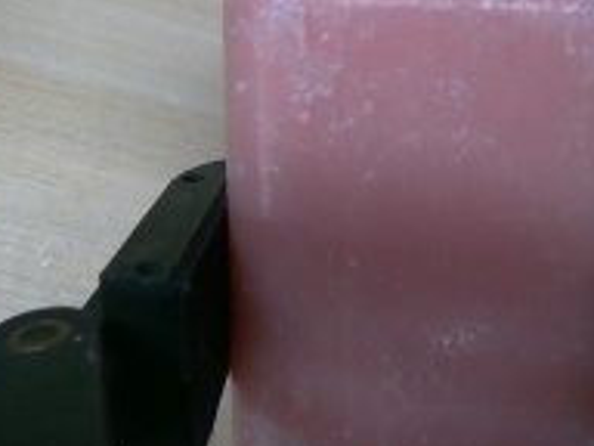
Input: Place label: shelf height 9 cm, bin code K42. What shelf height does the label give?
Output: 9 cm
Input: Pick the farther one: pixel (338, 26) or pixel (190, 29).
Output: pixel (190, 29)
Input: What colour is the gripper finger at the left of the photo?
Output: The gripper finger is black.
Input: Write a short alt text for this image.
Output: A black gripper finger beside a large pink block with whitish marks, on a pale wood-grain surface.
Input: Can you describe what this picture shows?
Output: It is a close-up of a pink, rounded-edged object with pale, scuffed patches, with a dark gripper part next to its left side and a light wooden surface behind.
